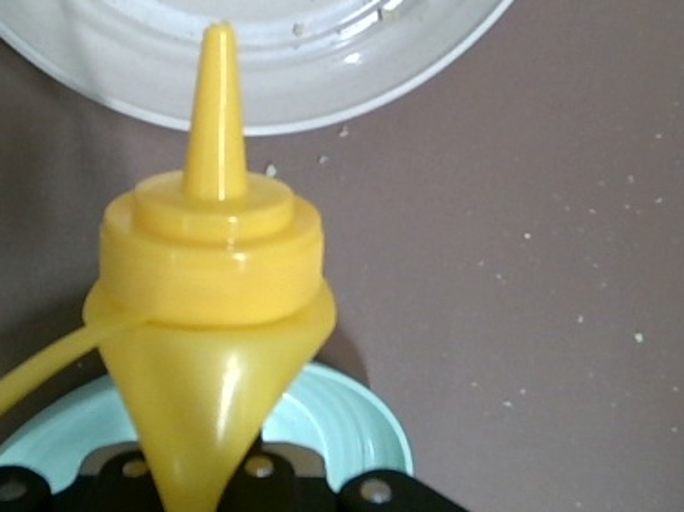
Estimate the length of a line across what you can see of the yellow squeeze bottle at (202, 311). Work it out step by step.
Actual span ≈ 3.8 cm
Edges: (99, 346), (322, 271)
Span in pixels = √((322 - 99)² + (346 - 271)²) = 235 px
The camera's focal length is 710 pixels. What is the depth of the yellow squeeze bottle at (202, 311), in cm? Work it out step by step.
Distance = focal length · actual span / span in pixels = 710 · 3.8 / 235 = 11.5 cm
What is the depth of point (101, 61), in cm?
20.3
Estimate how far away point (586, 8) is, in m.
0.27
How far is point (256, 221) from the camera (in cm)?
11.1
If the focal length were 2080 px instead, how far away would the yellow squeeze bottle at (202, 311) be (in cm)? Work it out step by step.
Distance = focal length · actual span / span in pixels = 2080 · 3.8 / 235 = 33.6 cm
